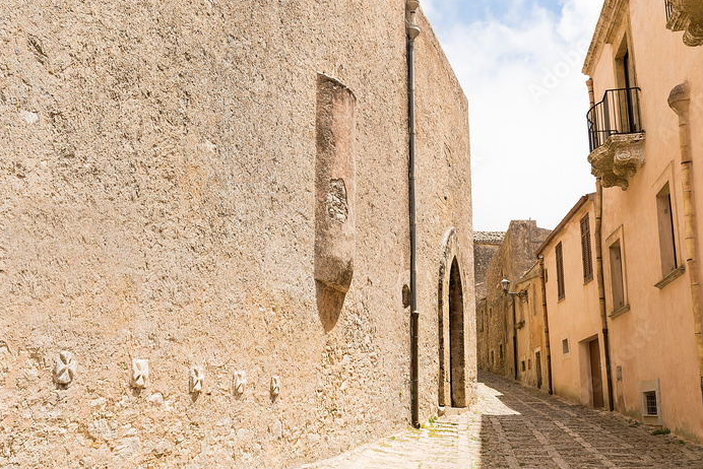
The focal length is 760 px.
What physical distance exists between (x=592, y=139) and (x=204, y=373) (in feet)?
33.6

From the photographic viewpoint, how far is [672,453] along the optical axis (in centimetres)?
885

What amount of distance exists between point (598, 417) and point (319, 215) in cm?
867

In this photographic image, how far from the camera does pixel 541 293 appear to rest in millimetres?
22768

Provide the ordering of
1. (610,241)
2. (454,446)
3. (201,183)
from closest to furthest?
(201,183), (454,446), (610,241)

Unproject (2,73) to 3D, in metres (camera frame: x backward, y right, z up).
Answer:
(-3.80, -1.79, 0.83)

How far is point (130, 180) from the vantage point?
15.1 feet

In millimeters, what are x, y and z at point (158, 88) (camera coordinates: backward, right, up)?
(-4902, -1259, 953)

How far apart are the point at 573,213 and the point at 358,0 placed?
9822 millimetres

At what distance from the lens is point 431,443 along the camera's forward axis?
30.7 feet

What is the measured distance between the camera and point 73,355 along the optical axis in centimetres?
413

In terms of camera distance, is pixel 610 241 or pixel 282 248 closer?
pixel 282 248

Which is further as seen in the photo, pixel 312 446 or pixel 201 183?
pixel 312 446

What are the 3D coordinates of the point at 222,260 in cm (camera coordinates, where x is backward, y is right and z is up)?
(-558, -95, -19)

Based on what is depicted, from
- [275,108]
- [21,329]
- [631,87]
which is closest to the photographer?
[21,329]

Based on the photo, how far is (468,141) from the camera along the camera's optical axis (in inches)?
628

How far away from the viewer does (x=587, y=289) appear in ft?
54.2

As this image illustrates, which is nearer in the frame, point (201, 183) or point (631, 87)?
point (201, 183)

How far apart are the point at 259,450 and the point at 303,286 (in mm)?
1584

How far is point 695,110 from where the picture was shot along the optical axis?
9091 millimetres

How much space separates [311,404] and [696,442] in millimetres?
5153

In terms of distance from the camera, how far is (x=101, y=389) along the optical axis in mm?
4304

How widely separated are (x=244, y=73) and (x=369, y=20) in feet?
13.2
